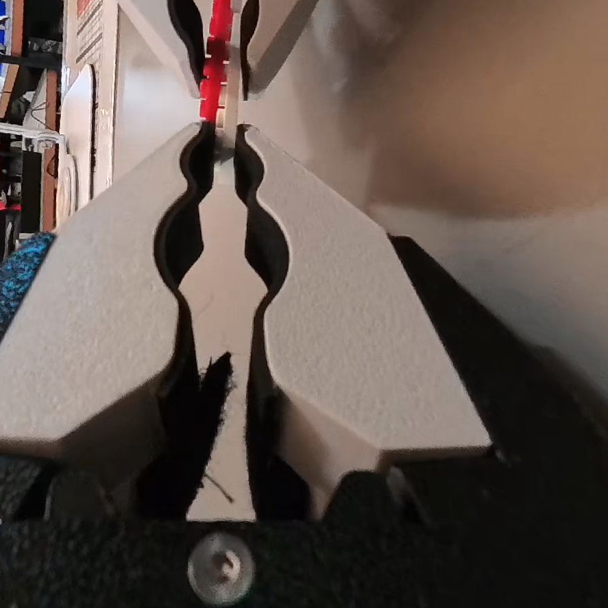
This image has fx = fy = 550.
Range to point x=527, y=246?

10.9cm or so.

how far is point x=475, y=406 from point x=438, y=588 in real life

My estimate is 2.4cm.

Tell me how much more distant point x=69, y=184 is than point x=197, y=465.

Just about 22.5cm.

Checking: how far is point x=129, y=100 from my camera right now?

Around 32.4cm.

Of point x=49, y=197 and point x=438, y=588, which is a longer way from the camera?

Point x=49, y=197 is deeper.

